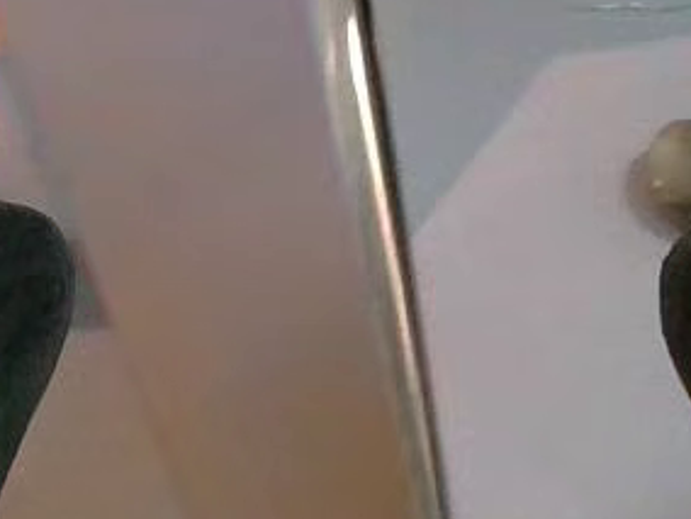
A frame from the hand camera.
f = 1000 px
The z-distance from the camera to the surface at (500, 135) is 38 centimetres.
The segment joining the surface at (198, 213) and the surface at (468, 88) has a length of 16 centimetres.
From the lens, the surface at (344, 381) is about 34 centimetres away.
In camera coordinates, the surface at (468, 88) has a depth of 41 centimetres.
The vector from the surface at (203, 391) to the surface at (500, 135) has a length of 15 centimetres.
The surface at (203, 391) is farther from the camera than the surface at (66, 159) by 6 centimetres.
In this image, the depth of the surface at (198, 213) is roughly 30 centimetres.
